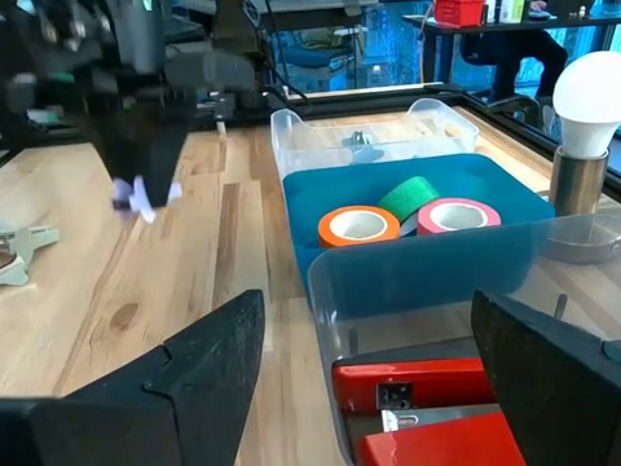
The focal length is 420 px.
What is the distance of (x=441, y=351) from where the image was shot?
25.6cm

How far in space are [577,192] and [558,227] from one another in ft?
0.273

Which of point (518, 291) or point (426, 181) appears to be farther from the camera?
point (426, 181)

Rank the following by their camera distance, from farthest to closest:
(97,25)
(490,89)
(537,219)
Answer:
(490,89)
(537,219)
(97,25)

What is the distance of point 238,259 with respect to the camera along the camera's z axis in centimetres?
37.7

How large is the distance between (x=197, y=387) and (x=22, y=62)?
0.252m

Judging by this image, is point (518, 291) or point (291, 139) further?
point (291, 139)

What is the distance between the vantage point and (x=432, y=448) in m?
0.179

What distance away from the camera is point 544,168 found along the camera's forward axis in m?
0.494

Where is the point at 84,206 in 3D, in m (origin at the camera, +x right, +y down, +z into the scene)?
(-0.257, -0.030, 0.491)

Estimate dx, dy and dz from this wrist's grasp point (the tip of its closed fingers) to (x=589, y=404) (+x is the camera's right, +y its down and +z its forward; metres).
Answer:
(0.026, 0.009, -0.046)

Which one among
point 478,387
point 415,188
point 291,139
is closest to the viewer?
point 478,387

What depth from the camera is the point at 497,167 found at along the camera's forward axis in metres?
0.348

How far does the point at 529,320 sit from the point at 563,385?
0.016 m

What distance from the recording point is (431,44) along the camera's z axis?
2.478 m

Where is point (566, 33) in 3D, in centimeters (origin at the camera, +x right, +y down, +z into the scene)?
(200.7, -157.1, 312.9)

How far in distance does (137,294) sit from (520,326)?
0.322 meters

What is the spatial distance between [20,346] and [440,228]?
1.029 ft

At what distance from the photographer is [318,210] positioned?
374 millimetres

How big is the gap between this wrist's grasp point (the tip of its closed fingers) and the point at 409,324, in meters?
0.193

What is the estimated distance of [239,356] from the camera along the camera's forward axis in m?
0.086

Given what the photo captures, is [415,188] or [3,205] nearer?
[415,188]

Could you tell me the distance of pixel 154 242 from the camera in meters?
0.411

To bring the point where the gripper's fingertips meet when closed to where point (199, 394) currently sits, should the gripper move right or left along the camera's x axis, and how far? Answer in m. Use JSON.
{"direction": "left", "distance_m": 0.035}

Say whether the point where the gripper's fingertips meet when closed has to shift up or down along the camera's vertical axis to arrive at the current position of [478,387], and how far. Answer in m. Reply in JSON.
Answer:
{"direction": "down", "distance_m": 0.058}

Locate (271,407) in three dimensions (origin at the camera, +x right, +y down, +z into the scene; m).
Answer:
(-0.023, 0.102, 0.246)

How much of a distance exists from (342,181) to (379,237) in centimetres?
8.9
